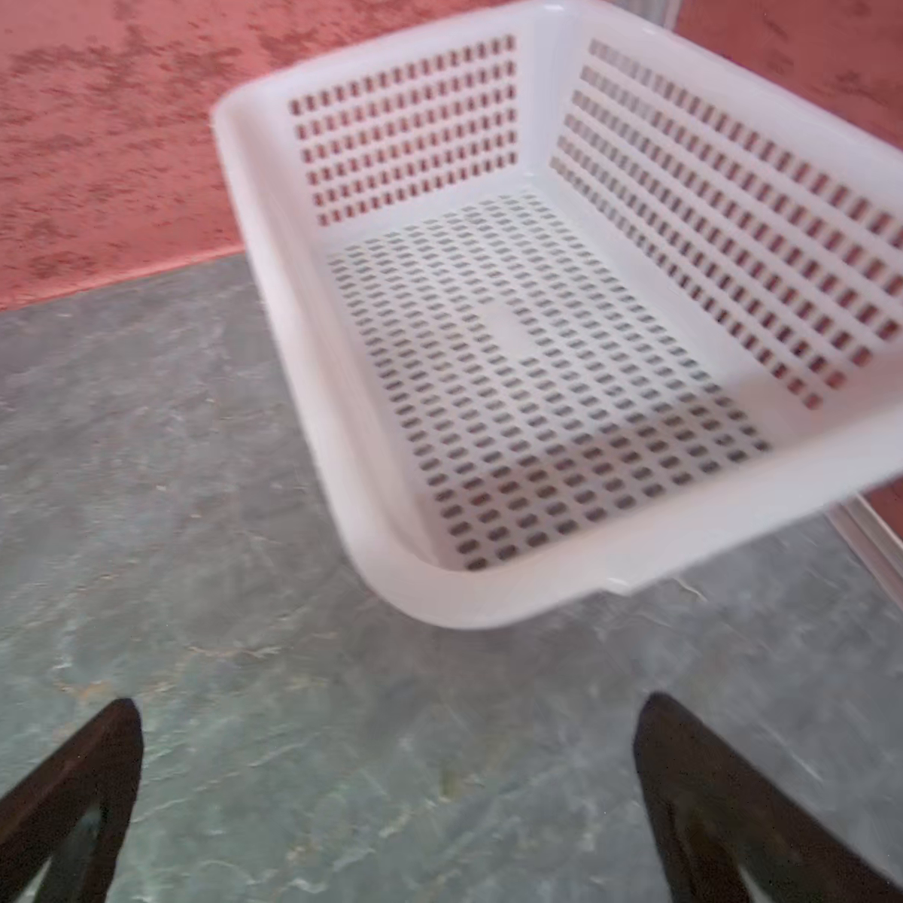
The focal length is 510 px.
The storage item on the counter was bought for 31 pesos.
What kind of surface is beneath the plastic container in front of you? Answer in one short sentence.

The container is above a grey, stone-like surface with pale streaks.

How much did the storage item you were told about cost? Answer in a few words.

31 pesos

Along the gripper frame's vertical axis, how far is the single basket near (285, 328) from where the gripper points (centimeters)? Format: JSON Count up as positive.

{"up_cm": 3.5}

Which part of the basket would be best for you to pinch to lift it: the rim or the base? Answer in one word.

Rim

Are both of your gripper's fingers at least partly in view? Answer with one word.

Yes

